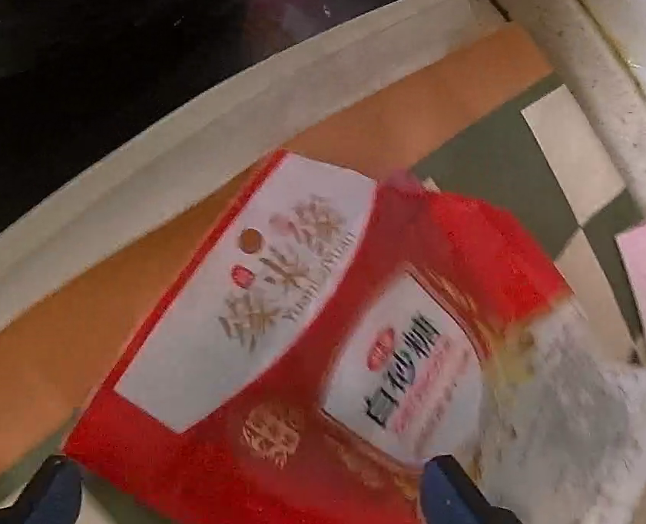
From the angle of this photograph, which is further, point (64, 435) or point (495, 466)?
point (495, 466)

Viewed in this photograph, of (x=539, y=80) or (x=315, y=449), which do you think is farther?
(x=539, y=80)

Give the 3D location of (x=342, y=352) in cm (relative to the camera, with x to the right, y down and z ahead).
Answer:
(0.5, 2.4, 12.3)

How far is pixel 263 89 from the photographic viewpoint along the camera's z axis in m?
0.13

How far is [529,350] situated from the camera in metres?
0.15

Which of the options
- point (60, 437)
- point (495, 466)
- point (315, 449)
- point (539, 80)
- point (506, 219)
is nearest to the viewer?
point (60, 437)

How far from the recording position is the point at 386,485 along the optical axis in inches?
4.68

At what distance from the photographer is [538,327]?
0.15m

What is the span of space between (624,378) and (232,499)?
0.17 meters

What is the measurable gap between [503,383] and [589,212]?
98 mm

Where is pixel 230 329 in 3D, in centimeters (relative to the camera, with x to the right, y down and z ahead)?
(-2.2, 1.6, 11.2)

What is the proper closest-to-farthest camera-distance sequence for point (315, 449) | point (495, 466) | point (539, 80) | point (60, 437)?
point (60, 437) → point (315, 449) → point (495, 466) → point (539, 80)

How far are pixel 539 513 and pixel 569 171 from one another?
140 mm

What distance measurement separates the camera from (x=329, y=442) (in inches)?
4.56

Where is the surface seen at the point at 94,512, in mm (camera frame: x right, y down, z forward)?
(-53, 59, 90)

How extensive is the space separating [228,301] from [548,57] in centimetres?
20.1

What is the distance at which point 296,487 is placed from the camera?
10.9 centimetres

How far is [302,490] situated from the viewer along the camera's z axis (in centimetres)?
10.9

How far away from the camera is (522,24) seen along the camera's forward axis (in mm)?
200

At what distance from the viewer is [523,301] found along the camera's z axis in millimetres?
155

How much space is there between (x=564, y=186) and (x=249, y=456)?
0.17 metres

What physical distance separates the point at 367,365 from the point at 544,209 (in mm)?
104

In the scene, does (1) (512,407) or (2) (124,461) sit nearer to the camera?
(2) (124,461)
